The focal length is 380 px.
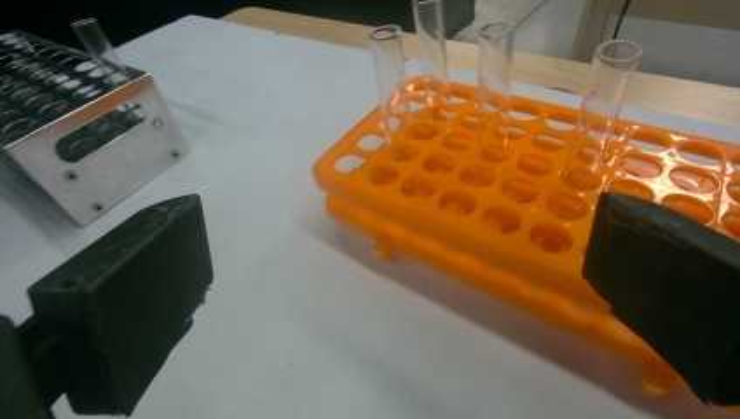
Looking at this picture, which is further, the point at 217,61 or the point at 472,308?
the point at 217,61

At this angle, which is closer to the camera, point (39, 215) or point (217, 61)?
point (39, 215)

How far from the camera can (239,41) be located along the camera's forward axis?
495mm

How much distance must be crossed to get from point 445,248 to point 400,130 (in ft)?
0.231

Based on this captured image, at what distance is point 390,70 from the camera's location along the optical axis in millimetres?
182

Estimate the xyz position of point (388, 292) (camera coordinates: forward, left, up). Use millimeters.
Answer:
(214, -11, -47)

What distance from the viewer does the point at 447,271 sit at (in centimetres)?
20.1

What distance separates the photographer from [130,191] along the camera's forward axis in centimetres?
29.7

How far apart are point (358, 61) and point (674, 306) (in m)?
0.397

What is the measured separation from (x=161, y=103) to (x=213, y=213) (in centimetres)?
10.2

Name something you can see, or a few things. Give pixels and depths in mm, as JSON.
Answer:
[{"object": "orange rack", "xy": [489, 185], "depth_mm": 193}]

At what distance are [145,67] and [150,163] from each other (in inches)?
9.32

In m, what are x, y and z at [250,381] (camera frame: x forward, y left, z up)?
(0.187, 0.059, -0.085)

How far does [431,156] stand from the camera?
0.216 metres

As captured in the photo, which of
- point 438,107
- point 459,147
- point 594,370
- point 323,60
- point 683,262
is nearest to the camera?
point 683,262

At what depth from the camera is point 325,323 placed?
204 millimetres

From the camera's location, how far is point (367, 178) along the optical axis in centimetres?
20.9

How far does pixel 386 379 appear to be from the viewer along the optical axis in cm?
18.1
